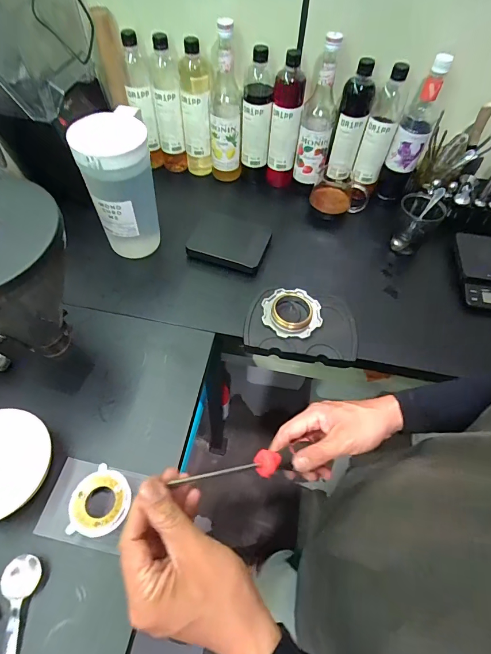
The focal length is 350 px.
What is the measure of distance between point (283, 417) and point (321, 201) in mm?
975

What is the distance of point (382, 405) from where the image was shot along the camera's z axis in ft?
1.348

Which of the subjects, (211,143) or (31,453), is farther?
(211,143)

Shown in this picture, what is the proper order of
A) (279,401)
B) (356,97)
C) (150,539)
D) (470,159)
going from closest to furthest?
(150,539) < (356,97) < (470,159) < (279,401)

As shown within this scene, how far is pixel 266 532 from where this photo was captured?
4.308ft

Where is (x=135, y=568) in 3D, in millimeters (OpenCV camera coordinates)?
(-79, 175, 256)

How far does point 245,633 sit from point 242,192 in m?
0.864

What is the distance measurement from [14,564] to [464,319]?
812 mm

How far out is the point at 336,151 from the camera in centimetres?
80.3

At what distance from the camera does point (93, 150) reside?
0.534 meters

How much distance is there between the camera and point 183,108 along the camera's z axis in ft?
2.460

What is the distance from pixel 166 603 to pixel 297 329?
473 mm

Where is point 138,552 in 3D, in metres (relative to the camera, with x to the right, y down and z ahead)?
(-0.079, 0.166, 0.261)

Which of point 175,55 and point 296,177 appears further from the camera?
point 296,177

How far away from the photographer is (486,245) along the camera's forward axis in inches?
32.07

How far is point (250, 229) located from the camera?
29.42 inches

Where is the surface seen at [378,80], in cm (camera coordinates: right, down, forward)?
(25.3, -47.0, 67.6)

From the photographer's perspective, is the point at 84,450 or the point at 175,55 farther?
the point at 175,55

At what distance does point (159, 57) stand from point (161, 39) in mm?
33

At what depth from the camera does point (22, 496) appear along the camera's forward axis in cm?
45.3

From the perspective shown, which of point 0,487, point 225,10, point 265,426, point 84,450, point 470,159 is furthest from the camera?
point 265,426

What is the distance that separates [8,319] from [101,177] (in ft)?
0.891

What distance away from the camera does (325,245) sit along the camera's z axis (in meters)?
0.799
